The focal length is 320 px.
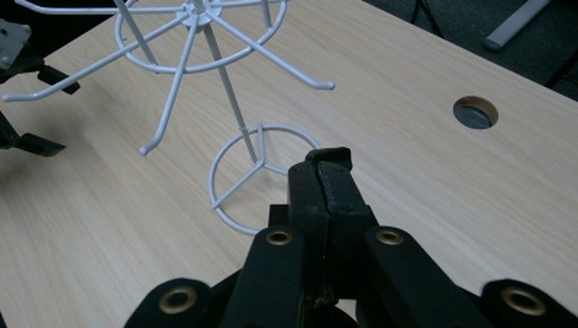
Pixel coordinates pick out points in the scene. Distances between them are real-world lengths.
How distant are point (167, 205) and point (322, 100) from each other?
0.735ft

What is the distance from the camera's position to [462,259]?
293mm

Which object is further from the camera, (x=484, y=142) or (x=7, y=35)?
(x=484, y=142)

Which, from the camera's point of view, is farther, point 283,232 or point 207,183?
point 207,183

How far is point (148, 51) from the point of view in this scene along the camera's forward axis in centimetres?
15.8

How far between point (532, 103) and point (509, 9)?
4.076ft

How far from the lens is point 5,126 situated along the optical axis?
31.4 centimetres

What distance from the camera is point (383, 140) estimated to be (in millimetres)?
364

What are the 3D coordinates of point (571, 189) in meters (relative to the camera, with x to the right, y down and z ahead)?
(0.283, 0.025, 0.314)

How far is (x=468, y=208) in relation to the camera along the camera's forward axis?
31.6cm

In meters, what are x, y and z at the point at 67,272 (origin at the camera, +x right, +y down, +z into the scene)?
(-0.233, 0.114, 0.326)

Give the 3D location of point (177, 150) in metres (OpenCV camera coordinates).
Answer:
(-0.138, -0.017, 0.388)

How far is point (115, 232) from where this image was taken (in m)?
0.343

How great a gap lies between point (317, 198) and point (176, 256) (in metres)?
0.280

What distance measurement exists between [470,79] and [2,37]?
0.497m

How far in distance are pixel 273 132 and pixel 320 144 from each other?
0.060 m

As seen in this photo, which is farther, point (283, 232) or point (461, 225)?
point (461, 225)

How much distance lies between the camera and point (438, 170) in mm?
339

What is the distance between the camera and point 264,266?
0.063 meters

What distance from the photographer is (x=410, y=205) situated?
0.324 m

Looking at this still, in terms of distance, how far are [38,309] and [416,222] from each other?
38.9 cm

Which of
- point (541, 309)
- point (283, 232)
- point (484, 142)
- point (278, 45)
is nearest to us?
point (541, 309)

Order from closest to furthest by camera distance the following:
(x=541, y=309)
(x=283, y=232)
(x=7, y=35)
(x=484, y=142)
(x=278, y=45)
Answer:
(x=541, y=309) → (x=283, y=232) → (x=7, y=35) → (x=484, y=142) → (x=278, y=45)
